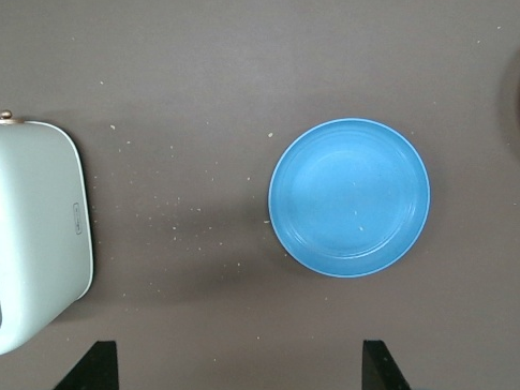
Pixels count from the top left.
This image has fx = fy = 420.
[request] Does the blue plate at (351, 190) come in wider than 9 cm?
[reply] yes
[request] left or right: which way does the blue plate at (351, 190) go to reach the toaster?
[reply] left
